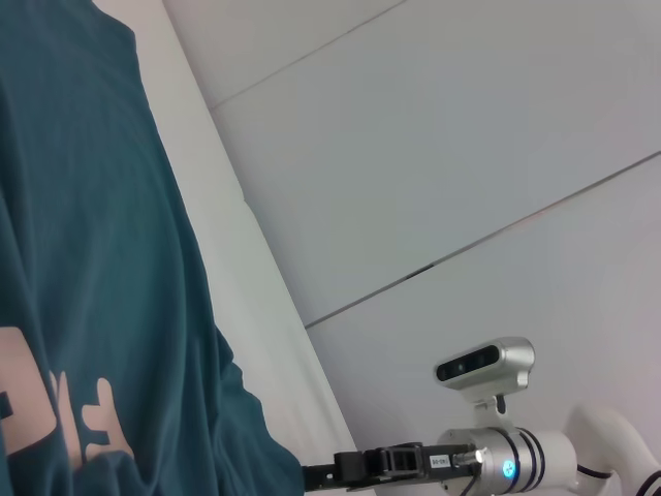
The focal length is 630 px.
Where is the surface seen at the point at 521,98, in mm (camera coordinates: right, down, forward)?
(275, -215, 886)

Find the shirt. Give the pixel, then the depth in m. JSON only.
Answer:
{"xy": [93, 289], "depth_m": 0.356}

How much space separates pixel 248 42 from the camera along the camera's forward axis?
0.999 metres

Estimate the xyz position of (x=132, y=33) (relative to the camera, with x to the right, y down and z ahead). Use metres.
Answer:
(-0.204, -0.234, 0.678)

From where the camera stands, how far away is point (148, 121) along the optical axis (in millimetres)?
617

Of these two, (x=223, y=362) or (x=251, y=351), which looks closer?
(x=223, y=362)

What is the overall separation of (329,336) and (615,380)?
369 millimetres

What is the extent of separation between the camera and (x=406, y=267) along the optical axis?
881 mm

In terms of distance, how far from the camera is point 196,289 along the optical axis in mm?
485

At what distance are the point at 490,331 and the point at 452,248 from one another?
122mm

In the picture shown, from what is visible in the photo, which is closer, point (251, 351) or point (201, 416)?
point (201, 416)

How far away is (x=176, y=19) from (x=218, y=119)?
0.643 feet

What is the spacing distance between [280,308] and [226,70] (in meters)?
0.426

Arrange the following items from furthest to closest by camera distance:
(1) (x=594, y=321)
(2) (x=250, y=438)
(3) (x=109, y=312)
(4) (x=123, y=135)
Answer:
(1) (x=594, y=321), (4) (x=123, y=135), (2) (x=250, y=438), (3) (x=109, y=312)

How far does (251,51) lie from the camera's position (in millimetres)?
995

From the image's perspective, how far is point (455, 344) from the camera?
0.848 m

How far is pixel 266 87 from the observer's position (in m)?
0.978

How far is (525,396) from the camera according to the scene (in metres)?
0.818
